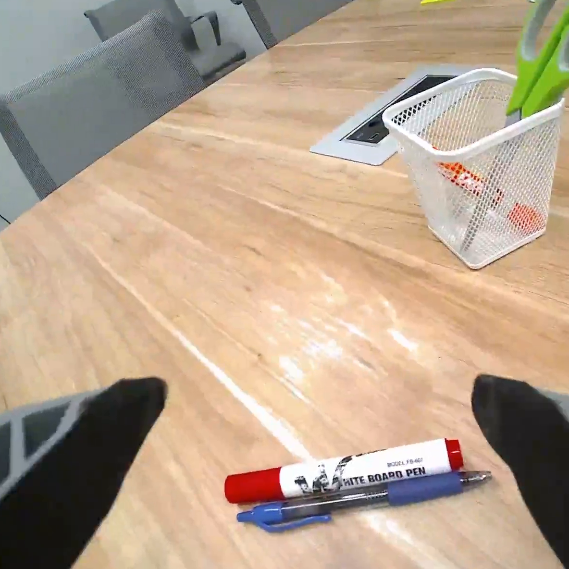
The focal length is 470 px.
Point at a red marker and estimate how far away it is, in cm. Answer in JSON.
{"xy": [438, 457], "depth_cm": 23.6}
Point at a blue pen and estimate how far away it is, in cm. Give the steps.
Location: (275, 516)
Edges: (245, 522), (491, 477)
Span in the image = sqrt((491 - 245)^2 + (522 - 477)^2) = 250 px
Physical span: about 13.6 cm
Distance from the camera = focal length * physical span / span in the image = 470 * 13.6 / 250 = 25.6 cm
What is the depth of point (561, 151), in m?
0.422
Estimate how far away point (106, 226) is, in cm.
62.0
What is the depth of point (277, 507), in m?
0.250
